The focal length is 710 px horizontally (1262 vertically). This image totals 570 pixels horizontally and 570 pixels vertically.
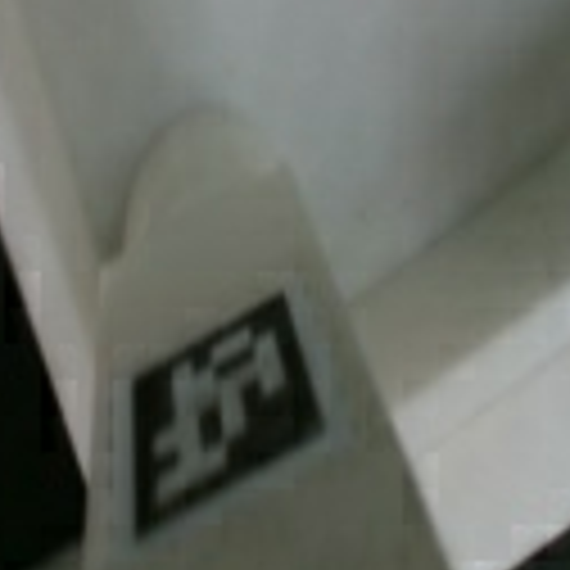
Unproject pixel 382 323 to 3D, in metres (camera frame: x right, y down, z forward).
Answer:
(0.019, 0.004, 0.141)

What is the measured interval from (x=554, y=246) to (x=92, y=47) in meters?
0.087

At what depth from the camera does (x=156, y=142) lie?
0.443 feet

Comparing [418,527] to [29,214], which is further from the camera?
[29,214]

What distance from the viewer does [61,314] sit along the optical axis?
115 mm

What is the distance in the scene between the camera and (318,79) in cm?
13.9

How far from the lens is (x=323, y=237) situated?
14.7 centimetres

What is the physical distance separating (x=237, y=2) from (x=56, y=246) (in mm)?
43

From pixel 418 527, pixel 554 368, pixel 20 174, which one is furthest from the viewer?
pixel 554 368

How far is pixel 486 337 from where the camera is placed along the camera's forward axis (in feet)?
0.422

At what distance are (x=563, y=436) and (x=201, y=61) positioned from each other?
7.7 centimetres

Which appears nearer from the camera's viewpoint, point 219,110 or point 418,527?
point 418,527

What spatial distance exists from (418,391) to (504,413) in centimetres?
1.6

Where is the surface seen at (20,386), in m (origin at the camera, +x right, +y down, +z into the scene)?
(-0.054, 0.012, 0.143)

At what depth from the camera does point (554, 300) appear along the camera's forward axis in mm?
129

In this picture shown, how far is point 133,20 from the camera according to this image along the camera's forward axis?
129 mm

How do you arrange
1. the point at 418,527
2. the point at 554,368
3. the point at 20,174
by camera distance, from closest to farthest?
the point at 418,527 < the point at 20,174 < the point at 554,368

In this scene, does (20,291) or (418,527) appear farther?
(20,291)

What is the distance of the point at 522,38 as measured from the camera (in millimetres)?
145

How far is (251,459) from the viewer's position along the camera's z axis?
8.0 centimetres

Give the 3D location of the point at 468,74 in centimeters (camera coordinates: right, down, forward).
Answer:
(3.6, -2.4, 14.4)

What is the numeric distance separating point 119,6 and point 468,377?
0.239ft

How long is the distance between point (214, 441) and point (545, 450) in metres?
0.077
